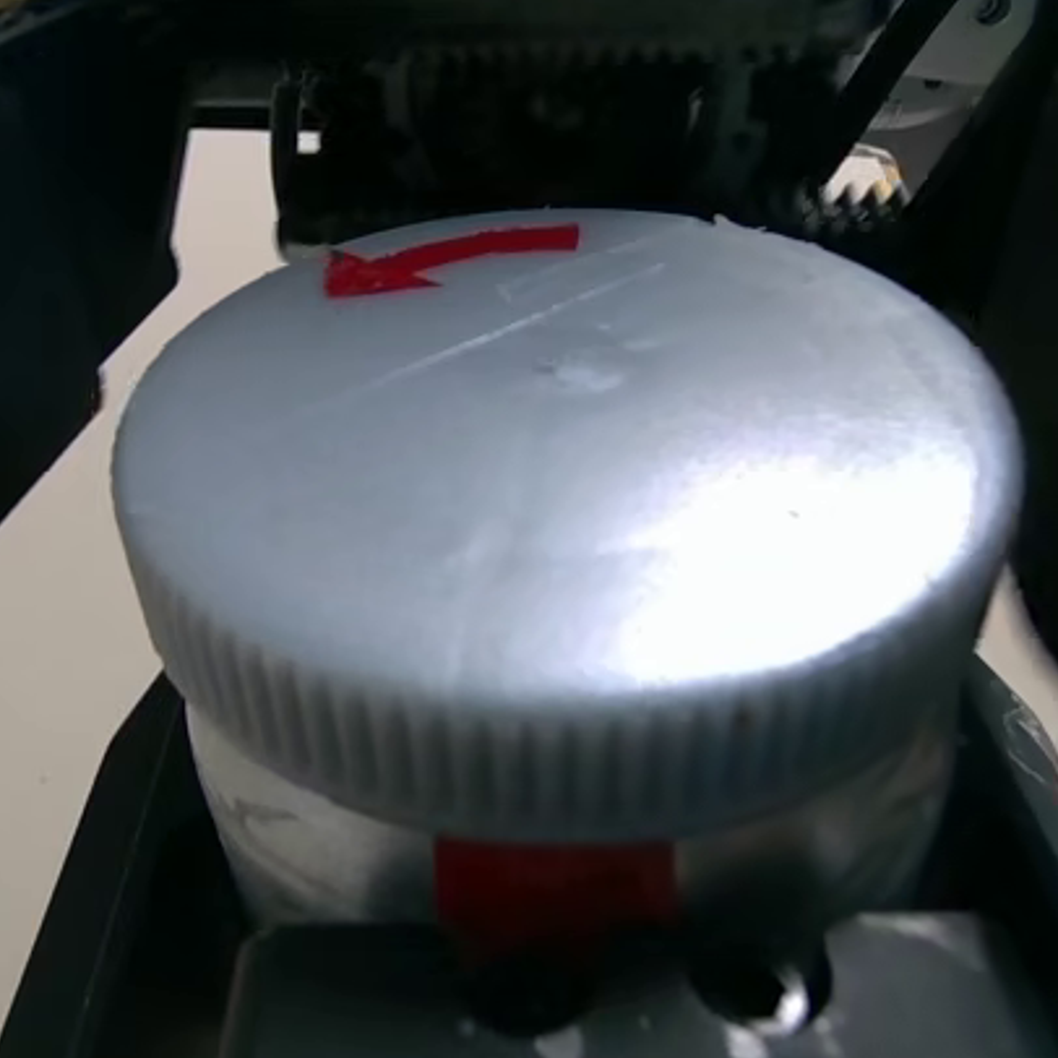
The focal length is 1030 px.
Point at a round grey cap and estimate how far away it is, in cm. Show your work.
Pixel: (611, 538)
Edge pixels: (121, 526), (1009, 526)
Apparent span = 1009 − 121 = 888 px
Physical span ≈ 5.5 cm
Depth = focal length × physical span / apparent span = 1030 × 5.5 / 888 = 6.4 cm
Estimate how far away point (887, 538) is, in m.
0.061
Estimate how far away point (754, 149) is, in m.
0.104
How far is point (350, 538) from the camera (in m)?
0.063
